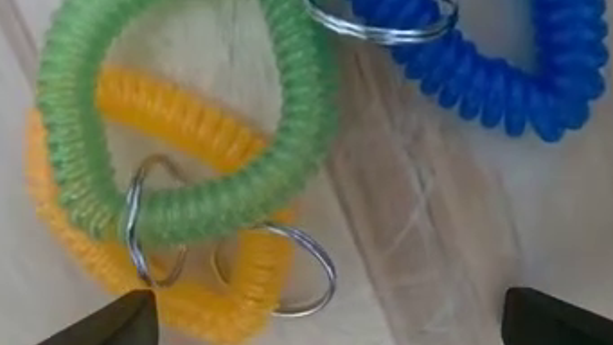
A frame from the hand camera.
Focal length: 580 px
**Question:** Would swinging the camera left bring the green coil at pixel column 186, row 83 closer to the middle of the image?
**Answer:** yes

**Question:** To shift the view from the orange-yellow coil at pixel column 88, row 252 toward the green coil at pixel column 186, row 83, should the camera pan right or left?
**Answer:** right

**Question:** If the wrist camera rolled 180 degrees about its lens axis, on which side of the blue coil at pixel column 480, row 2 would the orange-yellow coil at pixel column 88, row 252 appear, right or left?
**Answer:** right

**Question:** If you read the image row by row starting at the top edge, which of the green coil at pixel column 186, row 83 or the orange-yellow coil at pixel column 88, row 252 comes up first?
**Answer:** the green coil

